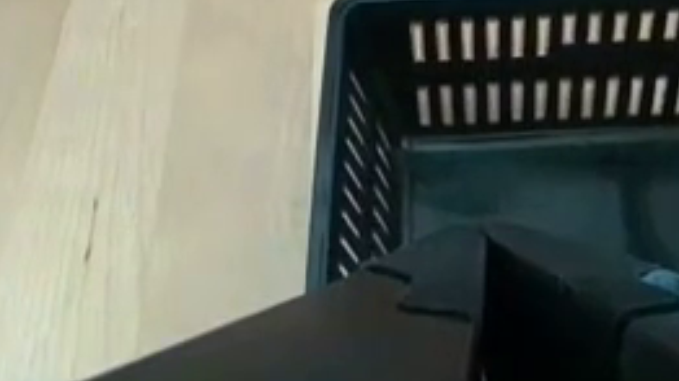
Point <141, 32> — depth? Measure in m.
0.322 m
What is the depth value of point <625, 45>? Measure in m.
0.236 m
Where in the image can you see the black basket? If it isn't there, say 'none'.
<649, 146>
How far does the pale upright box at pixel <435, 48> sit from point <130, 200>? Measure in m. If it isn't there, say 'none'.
none
